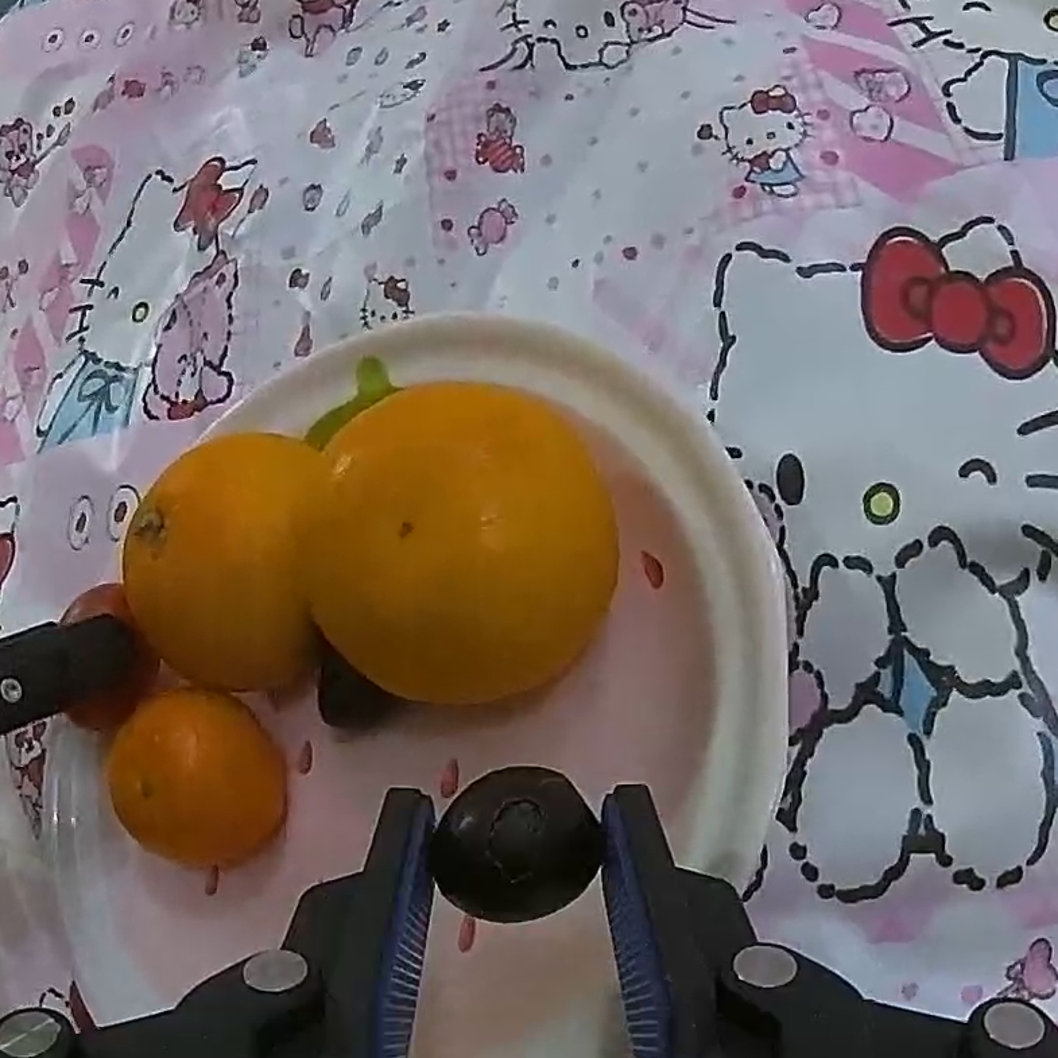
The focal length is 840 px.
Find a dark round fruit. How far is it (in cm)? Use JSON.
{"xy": [515, 840], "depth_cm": 11.2}
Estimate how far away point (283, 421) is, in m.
0.22
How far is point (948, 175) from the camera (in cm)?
14.7
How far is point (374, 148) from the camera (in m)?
0.23
